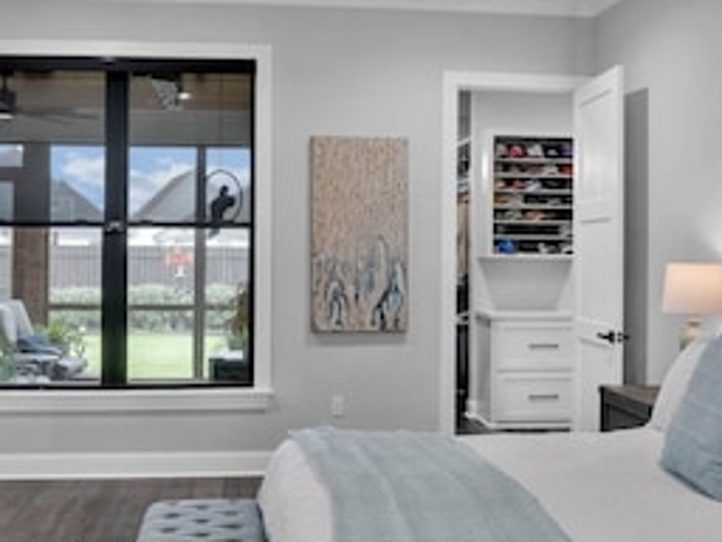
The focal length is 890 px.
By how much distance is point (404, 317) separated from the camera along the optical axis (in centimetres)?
497

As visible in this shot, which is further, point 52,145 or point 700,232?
point 52,145

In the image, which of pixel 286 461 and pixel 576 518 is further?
pixel 286 461

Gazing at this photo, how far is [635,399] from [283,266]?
2.06 meters

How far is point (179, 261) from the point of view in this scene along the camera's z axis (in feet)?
16.4

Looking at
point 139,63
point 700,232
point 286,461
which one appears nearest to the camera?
point 286,461

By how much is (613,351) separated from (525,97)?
9.05 ft

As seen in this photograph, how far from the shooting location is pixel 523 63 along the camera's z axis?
5.10 metres

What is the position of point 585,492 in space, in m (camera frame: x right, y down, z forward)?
(0.60, 0.59, 2.43)

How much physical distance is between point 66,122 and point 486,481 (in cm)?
349

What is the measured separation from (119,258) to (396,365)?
5.45 feet

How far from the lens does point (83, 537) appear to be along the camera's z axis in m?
3.82

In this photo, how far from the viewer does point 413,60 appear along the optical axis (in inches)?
197

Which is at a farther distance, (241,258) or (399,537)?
(241,258)

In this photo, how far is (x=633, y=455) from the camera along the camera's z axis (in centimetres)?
284

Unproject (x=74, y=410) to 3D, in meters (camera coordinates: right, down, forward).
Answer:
(-1.56, 0.75, 4.81)

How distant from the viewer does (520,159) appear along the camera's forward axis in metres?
6.62

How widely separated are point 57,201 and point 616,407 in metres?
3.13

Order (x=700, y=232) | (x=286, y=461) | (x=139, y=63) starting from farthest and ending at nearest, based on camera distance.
(x=139, y=63)
(x=700, y=232)
(x=286, y=461)

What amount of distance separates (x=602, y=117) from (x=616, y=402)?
60.6 inches

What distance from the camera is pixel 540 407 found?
631 centimetres

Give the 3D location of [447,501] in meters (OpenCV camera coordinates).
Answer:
(0.21, 0.57, 2.23)

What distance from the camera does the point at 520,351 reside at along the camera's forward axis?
631 centimetres
